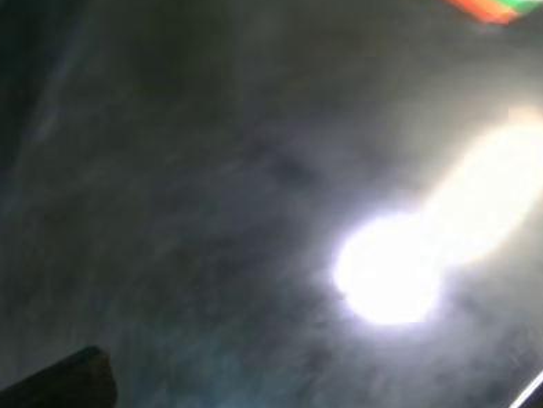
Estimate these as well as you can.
Q: How far back from the lens is the point at <254, 165>?
[A] 10.2 in
[B] 40.1 in
[C] 5.2 in
[D] 20.3 in
A: [A] 10.2 in
Q: Give me the depth of the point at <195, 86>.
[A] 2.2 in
[B] 10.2 in
[C] 4.7 in
[D] 22.1 in
A: [B] 10.2 in
Q: Please report the distance between the lens and the point at <228, 248>.
[A] 17.8 in
[B] 10.8 in
A: [B] 10.8 in
Q: What's the range from the camera to the point at <511, 129>?
[A] 9.0 in
[B] 16.1 in
[C] 28.9 in
[D] 5.0 in
A: [A] 9.0 in
Q: What is the depth separation between the point at <383, 49> and the point at <336, 392>, the farther of the two?
[A] 1.8 in
[B] 4.9 in
[C] 8.2 in
[D] 2.9 in
A: [A] 1.8 in
Q: i need the depth for the point at <174, 58>
[A] 10.1 in
[B] 5.9 in
A: [A] 10.1 in
